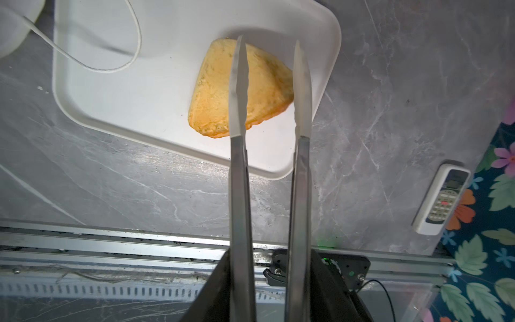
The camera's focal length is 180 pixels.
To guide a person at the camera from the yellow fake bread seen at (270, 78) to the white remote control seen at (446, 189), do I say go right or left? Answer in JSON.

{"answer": "right"}

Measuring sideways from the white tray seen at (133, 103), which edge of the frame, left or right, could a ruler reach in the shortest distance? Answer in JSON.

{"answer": "left"}

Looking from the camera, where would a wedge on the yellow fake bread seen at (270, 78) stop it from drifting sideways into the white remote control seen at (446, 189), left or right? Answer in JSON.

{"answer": "right"}

